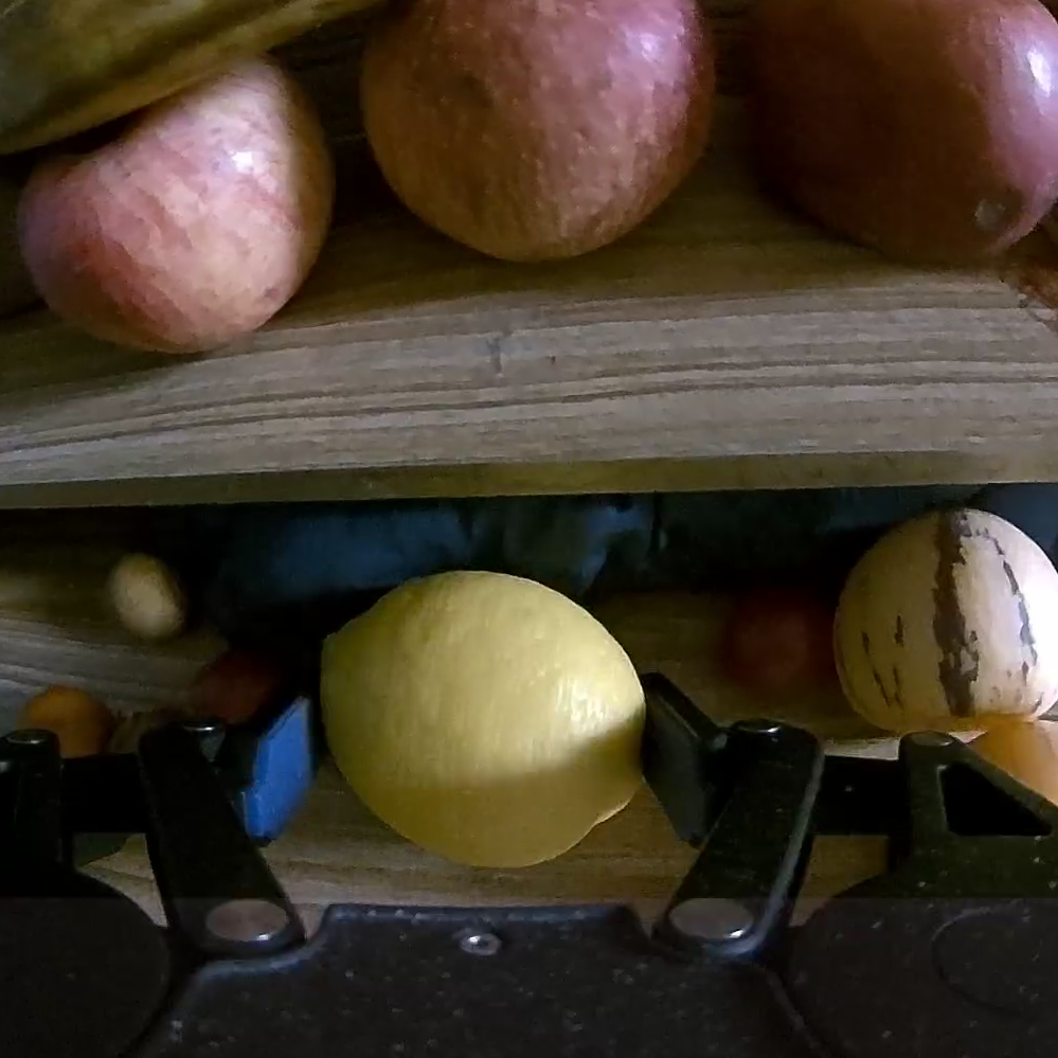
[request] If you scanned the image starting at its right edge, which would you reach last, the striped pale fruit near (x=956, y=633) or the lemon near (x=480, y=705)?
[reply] The lemon.
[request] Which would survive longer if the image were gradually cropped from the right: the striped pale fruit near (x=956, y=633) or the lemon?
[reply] The lemon.
